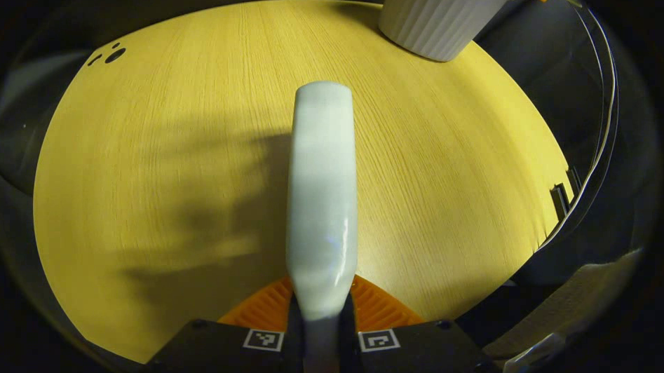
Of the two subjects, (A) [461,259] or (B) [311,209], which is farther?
(A) [461,259]

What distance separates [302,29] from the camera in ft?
0.94

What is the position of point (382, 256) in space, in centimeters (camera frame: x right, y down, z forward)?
(4.9, 7.6, 20.3)

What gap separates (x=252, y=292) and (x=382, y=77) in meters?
0.34

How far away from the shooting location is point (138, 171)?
0.571 ft

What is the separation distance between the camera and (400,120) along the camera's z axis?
25.9 centimetres

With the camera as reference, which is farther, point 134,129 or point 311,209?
point 134,129

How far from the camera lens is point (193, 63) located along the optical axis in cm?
22.7

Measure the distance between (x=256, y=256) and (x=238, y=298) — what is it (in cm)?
4.9

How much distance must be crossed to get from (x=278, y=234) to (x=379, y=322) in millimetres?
127

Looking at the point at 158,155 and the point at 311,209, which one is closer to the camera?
the point at 311,209

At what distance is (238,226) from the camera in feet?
0.60

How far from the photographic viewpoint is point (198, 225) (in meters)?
0.18

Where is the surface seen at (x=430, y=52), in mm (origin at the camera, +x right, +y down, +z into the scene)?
(182, -267, 307)

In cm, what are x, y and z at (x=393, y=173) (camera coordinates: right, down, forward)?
(6.5, -1.5, 23.2)

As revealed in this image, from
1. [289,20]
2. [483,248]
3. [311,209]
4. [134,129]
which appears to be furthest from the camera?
[289,20]

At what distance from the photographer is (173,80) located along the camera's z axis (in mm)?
213

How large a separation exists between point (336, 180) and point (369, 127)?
161mm

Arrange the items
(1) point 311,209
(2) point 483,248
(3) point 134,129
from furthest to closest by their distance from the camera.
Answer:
(2) point 483,248 > (3) point 134,129 > (1) point 311,209

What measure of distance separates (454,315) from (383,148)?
0.799 ft

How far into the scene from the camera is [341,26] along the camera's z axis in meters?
0.31

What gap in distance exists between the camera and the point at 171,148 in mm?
190

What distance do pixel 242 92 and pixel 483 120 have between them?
0.37 m
